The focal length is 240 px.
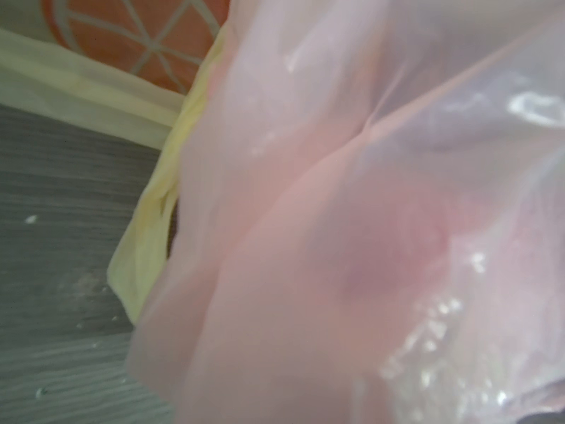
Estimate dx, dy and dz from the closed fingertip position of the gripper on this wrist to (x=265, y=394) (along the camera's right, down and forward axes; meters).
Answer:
(-0.012, 0.005, -0.021)

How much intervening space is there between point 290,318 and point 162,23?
10.8cm

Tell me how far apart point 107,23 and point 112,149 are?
38mm

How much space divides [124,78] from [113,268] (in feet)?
0.219

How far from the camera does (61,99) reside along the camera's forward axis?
0.267 feet

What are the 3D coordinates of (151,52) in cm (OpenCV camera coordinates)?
(-4.6, -5.3, 8.6)

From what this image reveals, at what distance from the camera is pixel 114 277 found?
0.325ft

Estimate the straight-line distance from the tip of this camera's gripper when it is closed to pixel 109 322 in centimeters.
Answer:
7.7

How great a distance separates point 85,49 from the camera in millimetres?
81

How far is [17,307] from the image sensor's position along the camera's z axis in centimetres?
9.0

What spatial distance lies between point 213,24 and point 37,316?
116 millimetres

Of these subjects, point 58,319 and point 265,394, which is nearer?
point 265,394

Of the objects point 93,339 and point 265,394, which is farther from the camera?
point 93,339

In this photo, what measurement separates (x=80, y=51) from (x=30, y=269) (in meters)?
0.071

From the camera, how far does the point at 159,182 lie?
9.5 cm

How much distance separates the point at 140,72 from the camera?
8.7 centimetres

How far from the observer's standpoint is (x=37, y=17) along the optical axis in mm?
75

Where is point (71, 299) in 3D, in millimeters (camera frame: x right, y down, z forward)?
(-79, 31, 96)

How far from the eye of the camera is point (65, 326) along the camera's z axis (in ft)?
0.319

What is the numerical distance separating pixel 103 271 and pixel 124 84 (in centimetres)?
6.6

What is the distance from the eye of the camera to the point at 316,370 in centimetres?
7.3

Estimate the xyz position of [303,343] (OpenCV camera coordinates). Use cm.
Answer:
(0.8, 4.2, 8.2)
